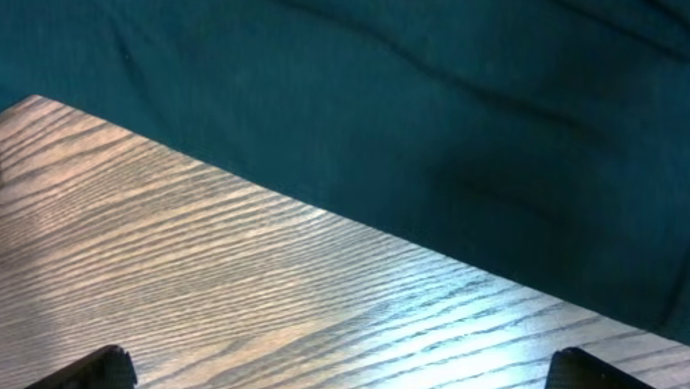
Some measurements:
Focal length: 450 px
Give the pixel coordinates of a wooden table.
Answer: x=315, y=304
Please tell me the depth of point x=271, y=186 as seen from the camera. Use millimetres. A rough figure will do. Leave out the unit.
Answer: 201
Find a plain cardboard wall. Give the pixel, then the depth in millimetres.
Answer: Not visible
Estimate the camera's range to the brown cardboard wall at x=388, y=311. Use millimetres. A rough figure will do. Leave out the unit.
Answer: Not visible
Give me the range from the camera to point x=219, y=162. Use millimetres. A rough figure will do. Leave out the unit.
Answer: 203
